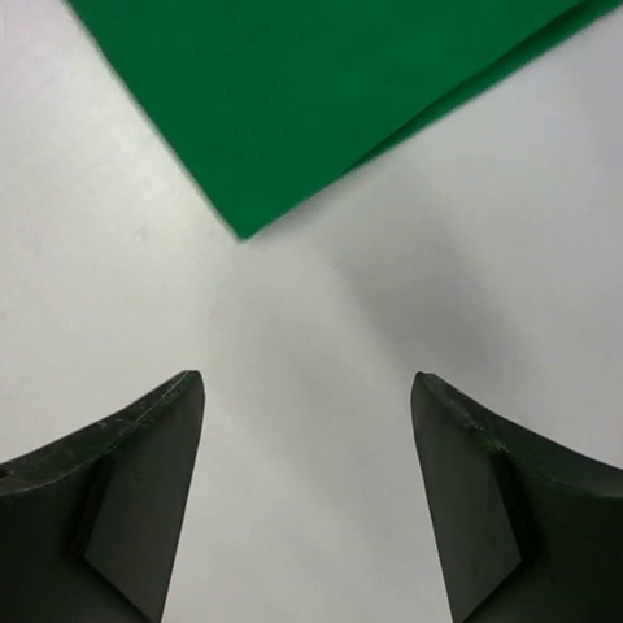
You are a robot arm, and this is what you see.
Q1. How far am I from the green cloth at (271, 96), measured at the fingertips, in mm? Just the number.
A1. 137

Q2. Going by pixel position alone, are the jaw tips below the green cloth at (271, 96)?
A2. yes

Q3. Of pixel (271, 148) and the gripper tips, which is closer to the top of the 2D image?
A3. pixel (271, 148)

